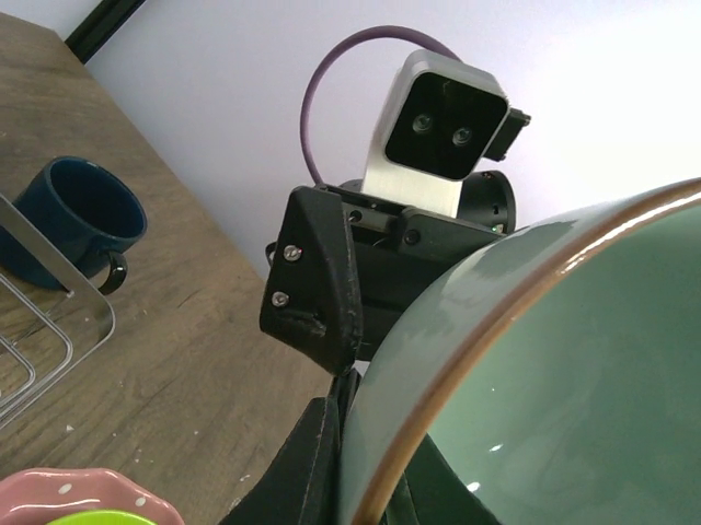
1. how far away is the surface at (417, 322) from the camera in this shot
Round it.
Its depth is about 8 centimeters.
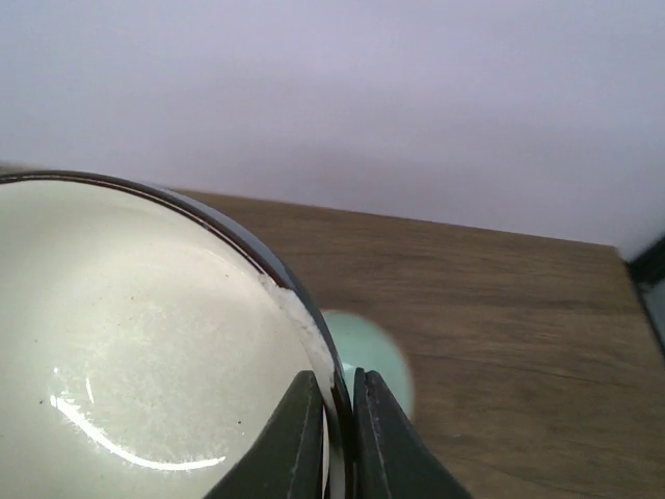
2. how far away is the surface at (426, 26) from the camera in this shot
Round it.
Its depth is about 30 centimeters.
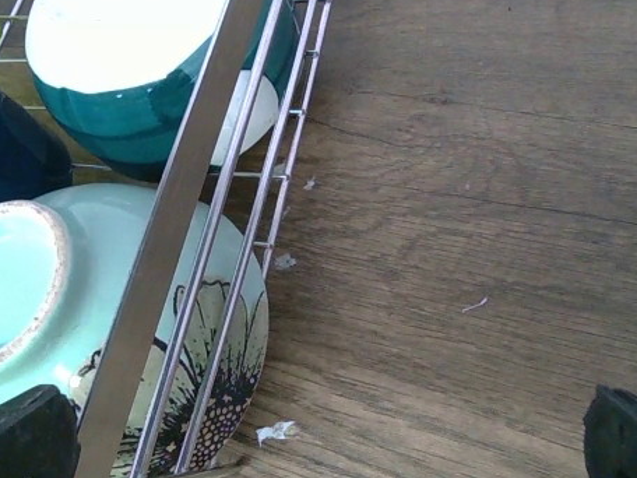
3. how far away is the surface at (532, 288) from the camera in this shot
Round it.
Its depth is about 20 centimeters.
